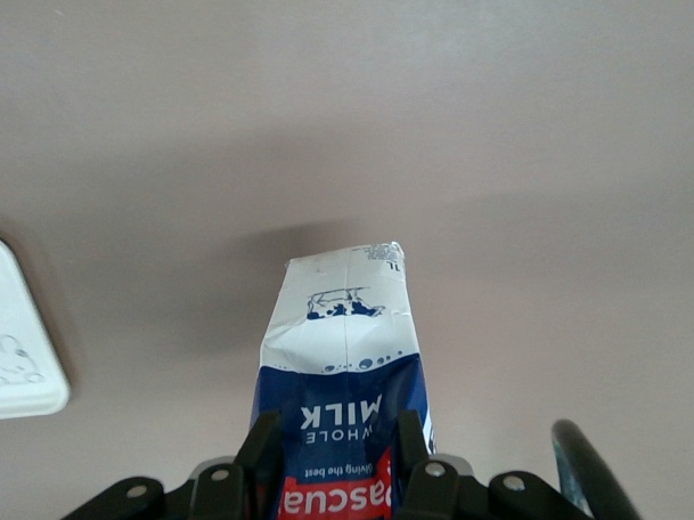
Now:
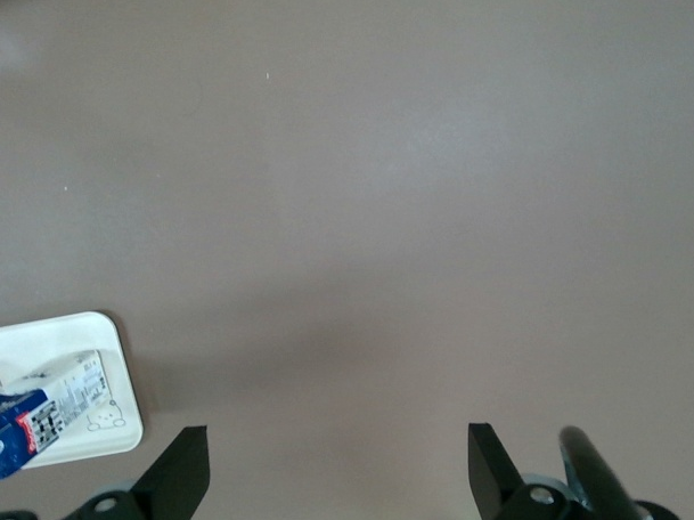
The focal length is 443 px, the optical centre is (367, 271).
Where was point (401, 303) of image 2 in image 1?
[433, 248]
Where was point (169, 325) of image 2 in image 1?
[94, 255]
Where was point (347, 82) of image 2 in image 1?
out of view
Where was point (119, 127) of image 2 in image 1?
out of view
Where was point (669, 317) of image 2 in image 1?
out of view
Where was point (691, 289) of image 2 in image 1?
out of view
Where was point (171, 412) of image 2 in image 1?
[107, 367]
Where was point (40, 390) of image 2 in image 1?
out of view
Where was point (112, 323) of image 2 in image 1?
[4, 245]
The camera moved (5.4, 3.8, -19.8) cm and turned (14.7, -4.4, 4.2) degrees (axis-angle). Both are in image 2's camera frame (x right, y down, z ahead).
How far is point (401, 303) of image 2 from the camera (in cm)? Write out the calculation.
In image 1: (433, 248)
Lens distortion: small
Without the rotation = (433, 248) rotated by (-14.7, 4.4, -4.2) degrees = (472, 357)
Shift in x = 472 - 401 = 71 px
Pixels from centre = 472 - 367 = 105 px
Depth = (focal length * move right - pixels from centre * move ahead) / shift = (443 * 5.4 - 105 * (-19.8)) / 71 = (2392.2 - (-2079)) / 71 = 4471.2 / 71 = 63.0 cm
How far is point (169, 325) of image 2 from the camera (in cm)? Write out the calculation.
In image 1: (94, 255)
Lens distortion: small
Without the rotation = (94, 255) rotated by (-14.7, 4.4, -4.2) degrees = (136, 387)
Shift in y = 387 - 325 = 62 px
Pixels from centre = 387 - 271 = 116 px
Depth = (focal length * move down - pixels from centre * move ahead) / shift = (443 * 3.8 - 116 * (-19.8)) / 62 = (1683.4 - (-2296.8)) / 62 = 3980.2 / 62 = 64.2 cm
